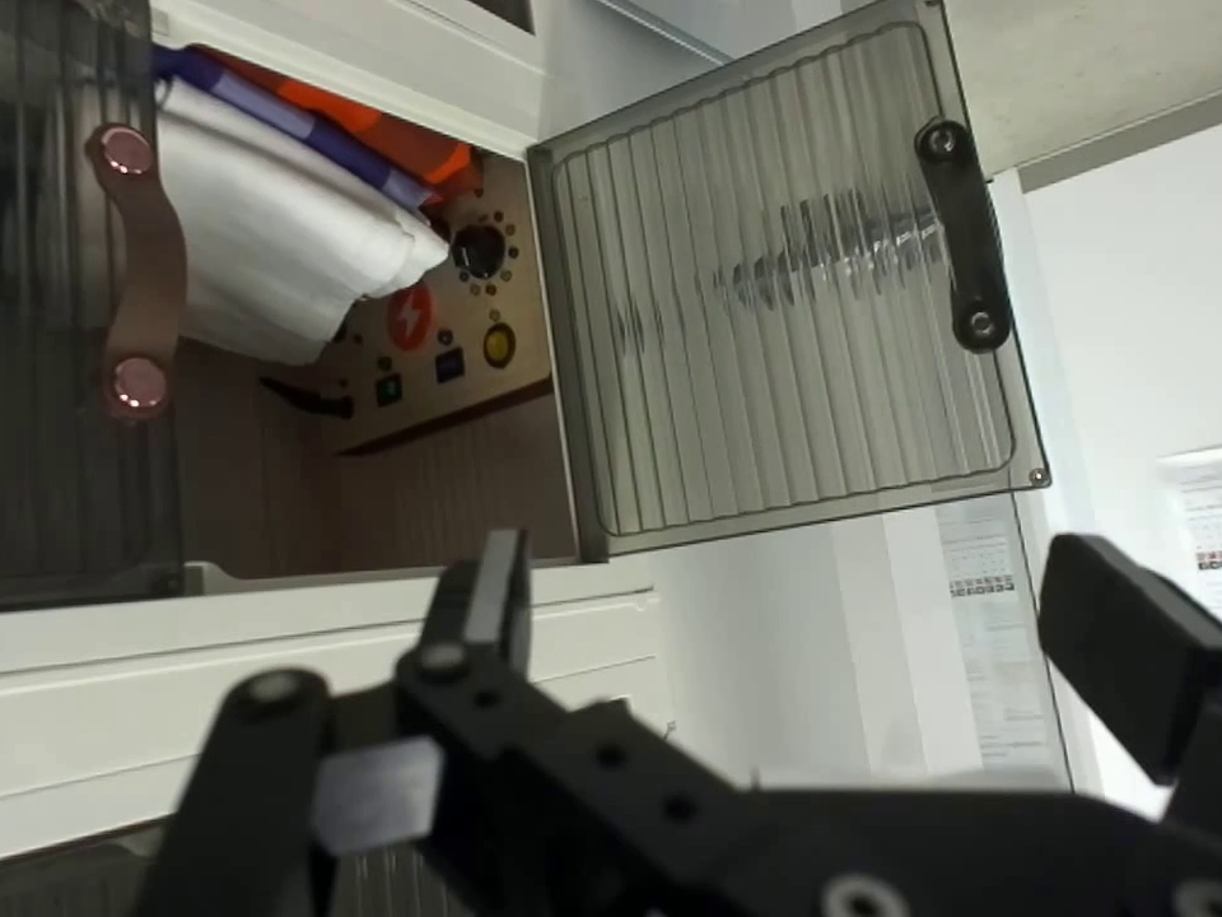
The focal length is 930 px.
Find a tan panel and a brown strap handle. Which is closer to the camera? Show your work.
Tan panel: pixel (434, 400), depth ≈ 51.0 cm
Brown strap handle: pixel (159, 273), depth ≈ 28.7 cm
Depths: 28.7 < 51.0
Closer: brown strap handle
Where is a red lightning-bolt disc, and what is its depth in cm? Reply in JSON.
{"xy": [410, 319], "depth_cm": 51.5}
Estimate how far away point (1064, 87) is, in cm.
259.9
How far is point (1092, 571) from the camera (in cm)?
14.6
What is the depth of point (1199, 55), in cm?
249.8
